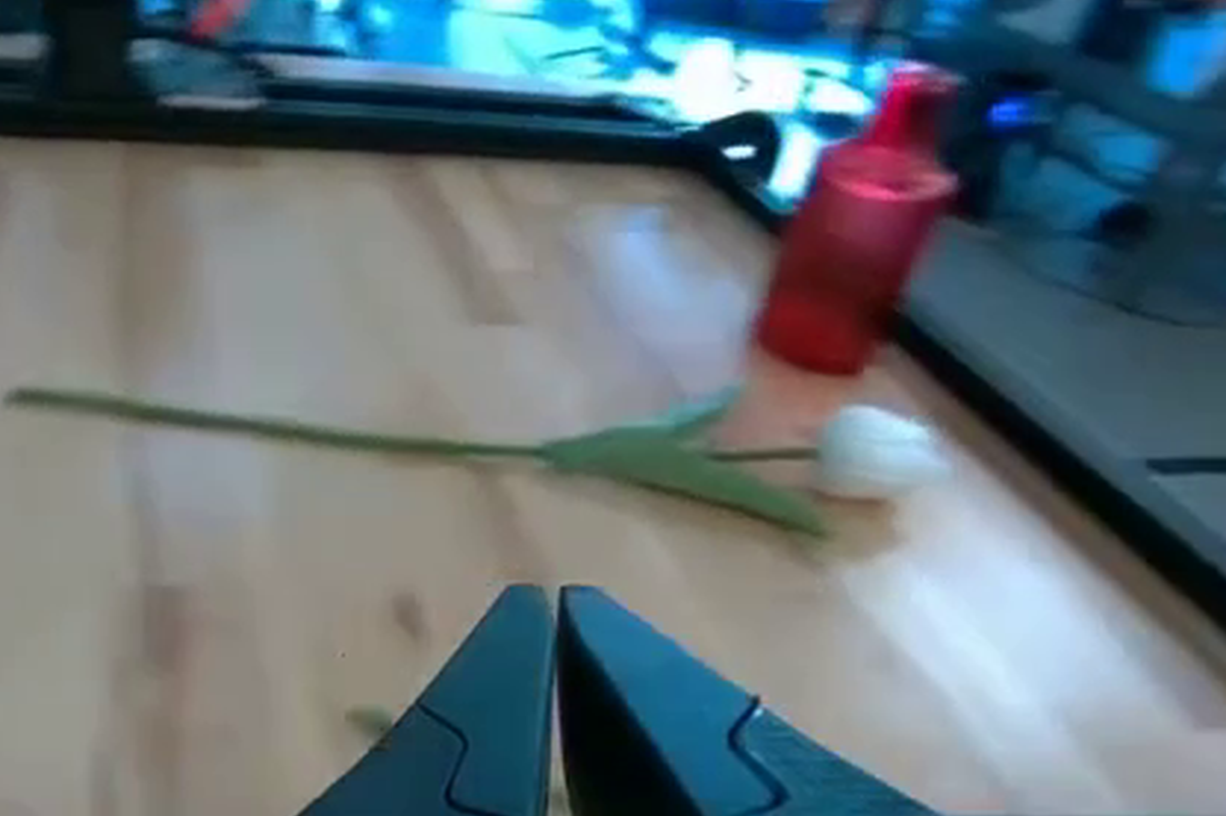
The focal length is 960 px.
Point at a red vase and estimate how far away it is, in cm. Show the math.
Position in the image: (882, 187)
Edge pixels: (796, 364), (936, 72)
Span in pixels = √((936 − 796)² + (364 − 72)²) = 324 px
Physical span ≈ 12.7 cm
Distance = focal length × physical span ÷ span in pixels = 960 × 12.7 ÷ 324 = 37.6 cm
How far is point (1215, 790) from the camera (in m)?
0.270
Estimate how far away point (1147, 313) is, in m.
2.858
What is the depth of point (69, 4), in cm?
48.4
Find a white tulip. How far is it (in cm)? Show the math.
Position in the image: (876, 452)
Edge pixels: (818, 447), (944, 461)
Span in pixels = √((944 − 818)² + (461 − 447)²) = 127 px
Physical span ≈ 4.6 cm
Distance = focal length × physical span ÷ span in pixels = 960 × 4.6 ÷ 127 = 34.8 cm
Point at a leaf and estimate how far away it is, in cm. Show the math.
Position in the image: (635, 455)
Edge pixels: (564, 439), (812, 504)
Span in pixels = √((812 − 564)² + (504 − 439)²) = 256 px
Physical span ≈ 9.1 cm
Distance = focal length × physical span ÷ span in pixels = 960 × 9.1 ÷ 256 = 34.1 cm
